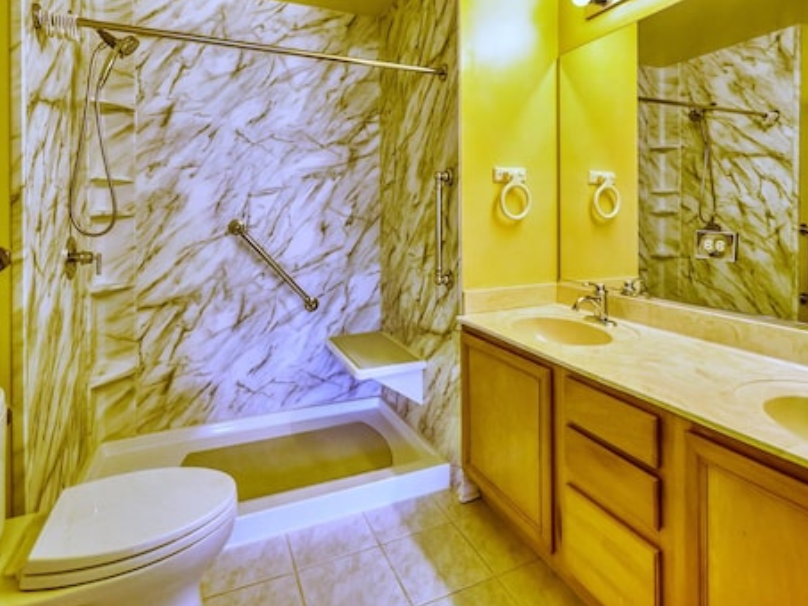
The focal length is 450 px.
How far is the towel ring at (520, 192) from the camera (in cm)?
211.1
